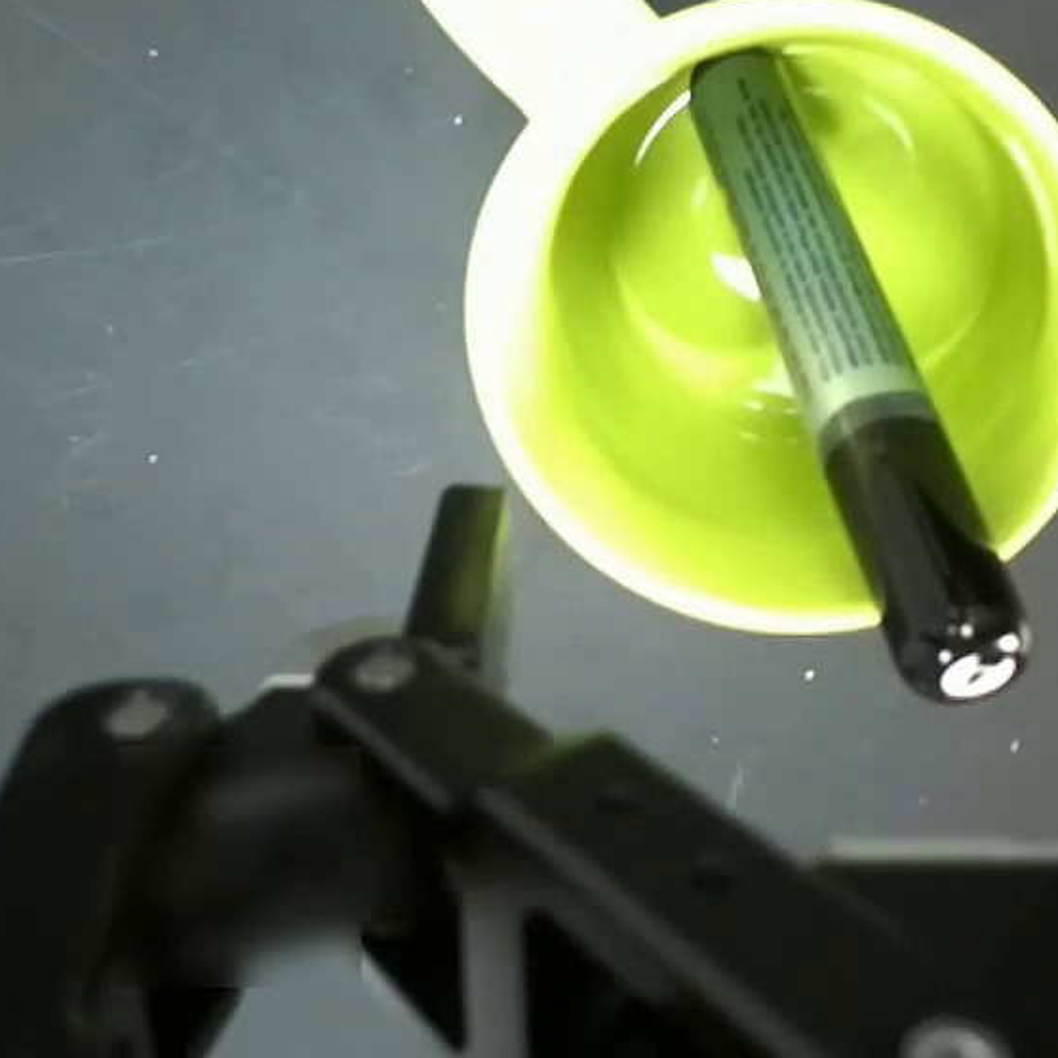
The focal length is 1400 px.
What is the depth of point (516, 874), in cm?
9.0
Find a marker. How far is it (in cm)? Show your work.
Position in the image: (817, 280)
Endpoints: (799, 399), (912, 353)
Apparent size = √((912 - 799)² + (399 - 353)²) = 122 px
Physical size ≈ 1.6 cm
Distance from the camera = focal length · physical size / apparent size = 1400 · 1.6 / 122 = 18.4 cm
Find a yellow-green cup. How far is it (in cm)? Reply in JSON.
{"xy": [531, 0], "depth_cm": 21.2}
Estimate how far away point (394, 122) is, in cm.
28.3
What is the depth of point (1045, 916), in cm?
9.0
